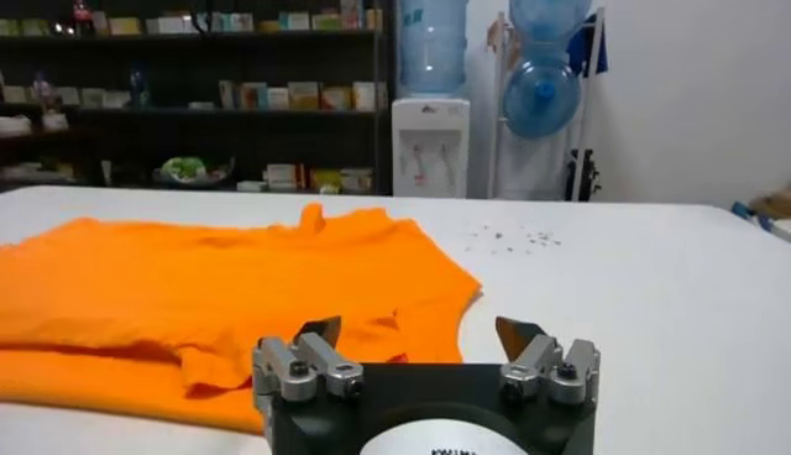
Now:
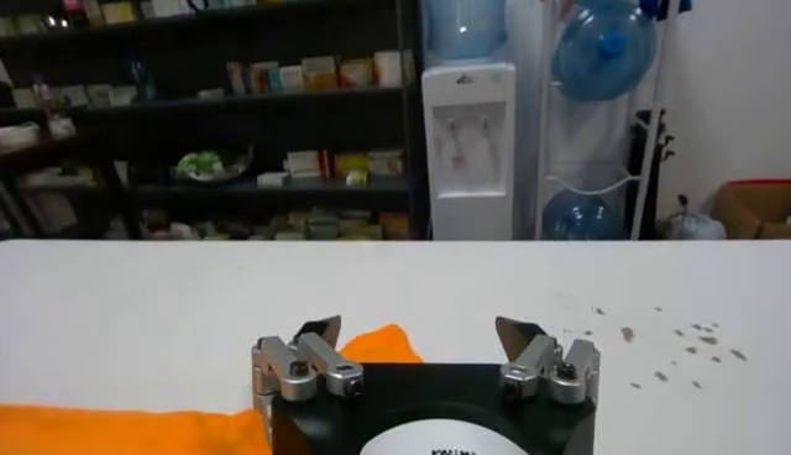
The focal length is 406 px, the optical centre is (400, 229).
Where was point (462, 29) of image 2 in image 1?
[429, 67]
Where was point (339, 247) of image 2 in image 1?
[315, 198]
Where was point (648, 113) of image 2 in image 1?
[577, 151]
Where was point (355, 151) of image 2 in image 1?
[329, 167]
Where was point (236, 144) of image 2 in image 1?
[220, 154]
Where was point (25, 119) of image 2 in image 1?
[17, 112]
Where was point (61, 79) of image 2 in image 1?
[57, 80]
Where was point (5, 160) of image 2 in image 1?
[2, 143]
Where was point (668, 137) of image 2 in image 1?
[594, 173]
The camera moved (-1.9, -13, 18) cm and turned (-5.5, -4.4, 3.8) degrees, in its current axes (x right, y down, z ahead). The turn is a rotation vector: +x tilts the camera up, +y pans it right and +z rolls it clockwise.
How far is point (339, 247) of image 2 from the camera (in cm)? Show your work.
Match in image 1: (315, 198)
Lens distortion: small
Corrected for the turn = (315, 198) rotated by (5.5, 4.4, -3.8) degrees = (343, 164)
Shift in y = 164 − 247 = -83 px
Pixels from centre = 164 − 229 = -65 px
Depth = (focal length × move down − pixels from centre × move ahead) ÷ shift = (406 × (-13) − (-65) × 18) ÷ (-83) = (-5278 − (-1170)) ÷ (-83) = -4108 ÷ (-83) = 49.5 cm
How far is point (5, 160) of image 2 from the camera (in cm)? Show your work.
Match in image 1: (2, 143)
Lens distortion: small
Corrected for the turn = (2, 143) rotated by (5.5, 4.4, -3.8) degrees = (46, 133)
Shift in x = 46 − 5 = 41 px
Pixels from centre = 46 − 400 = -354 px
Depth = (focal length × move right − pixels from centre × move ahead) ÷ shift = (406 × (-1.9) − (-354) × 18) ÷ 41 = (-771.4 − (-6372)) ÷ 41 = 5600.6 ÷ 41 = 136.6 cm
